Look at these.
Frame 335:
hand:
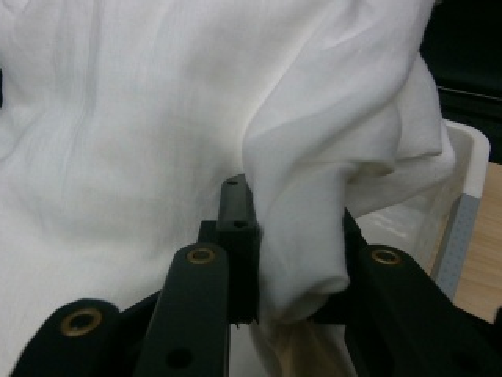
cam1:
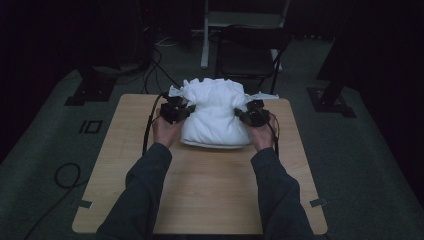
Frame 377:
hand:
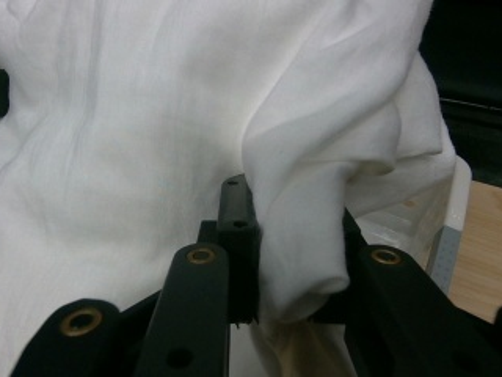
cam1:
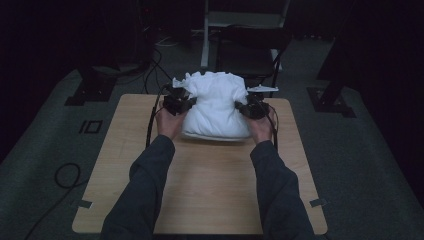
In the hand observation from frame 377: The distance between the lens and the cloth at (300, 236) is 76 mm.
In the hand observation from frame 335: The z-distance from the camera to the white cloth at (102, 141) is 114 mm.
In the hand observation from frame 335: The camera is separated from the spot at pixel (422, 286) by 64 mm.
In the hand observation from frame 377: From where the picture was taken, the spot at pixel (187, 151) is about 119 mm away.
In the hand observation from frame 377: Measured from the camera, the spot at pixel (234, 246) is 80 mm away.
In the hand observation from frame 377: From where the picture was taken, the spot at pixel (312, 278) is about 72 mm away.
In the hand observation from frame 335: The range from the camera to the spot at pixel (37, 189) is 115 mm.
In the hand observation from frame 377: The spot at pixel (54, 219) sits 116 mm from the camera.
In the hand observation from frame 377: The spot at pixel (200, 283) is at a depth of 65 mm.
